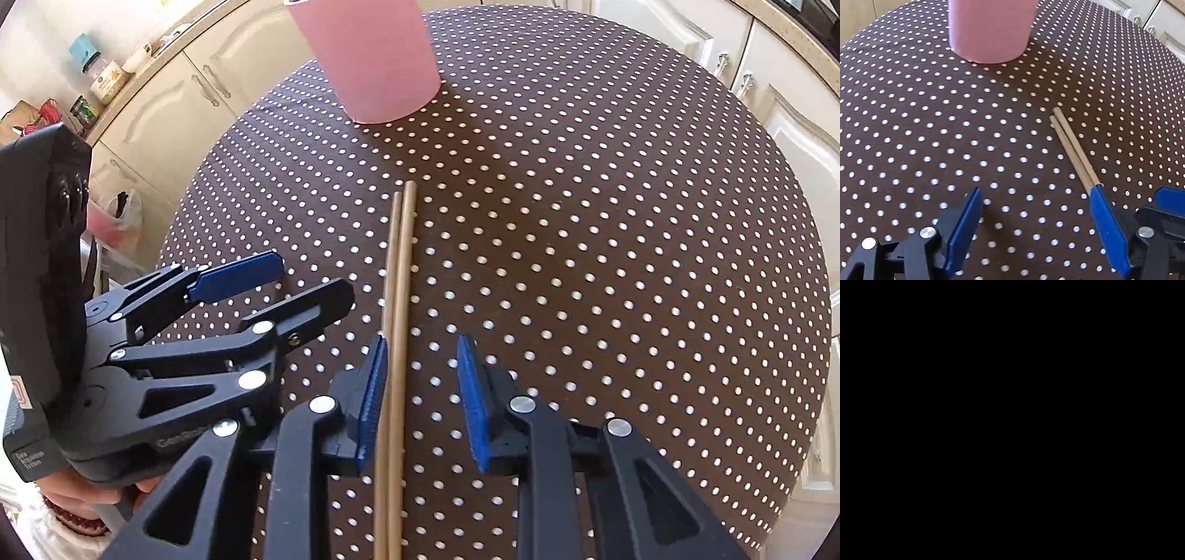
Tell me the distance from the camera to the cup @ (995, 3). 13.3 centimeters
Which is further off, pixel (1167, 118) or the round table @ (893, 111)? pixel (1167, 118)
Work out which of pixel (1013, 266) and the chopsticks @ (1074, 150) is closer to the camera. pixel (1013, 266)
Tell me the distance from the viewpoint to pixel (890, 164). 12.9 centimeters
How far from the camera would you say pixel (985, 65) is? 18.3 centimeters
